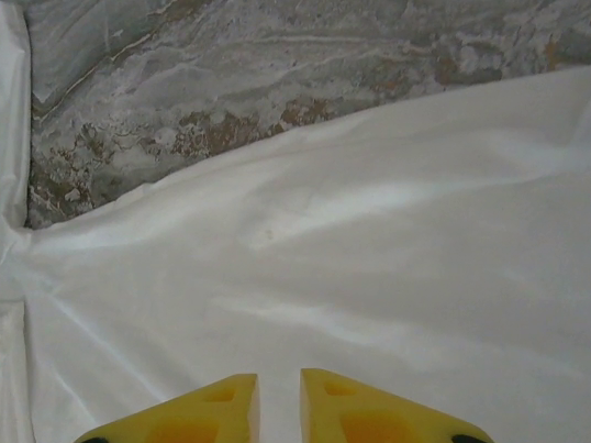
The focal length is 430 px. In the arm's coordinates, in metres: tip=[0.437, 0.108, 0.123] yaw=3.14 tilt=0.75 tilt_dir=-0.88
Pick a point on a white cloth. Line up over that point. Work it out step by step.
White cloth: at (423, 250)
Spot straight below the gripper: (404, 333)
Error right in the picture ≈ 0.010 m
Error up in the picture ≈ 0.035 m
Picture right, in the arm's axes = (cos(yaw), sin(yaw)) = (cos(3.14), sin(3.14)) = (-1.000, 0.002)
Picture up, in the arm's axes = (-sin(yaw), cos(yaw)) = (-0.002, -1.000)
Move = error right × picture right + error up × picture up = 0.010 × (-1.000, 0.002) + 0.035 × (-0.002, -1.000) = (-0.010, -0.035) m
New position = tip + move = (0.437, 0.108) + (-0.010, -0.035) = (0.427, 0.073) m
Length of the move = √((-0.010)² + (-0.035)²) = 0.036 m
Lined up before moving (within 0.02 m)? 0.036 ≥ 0.02, so no
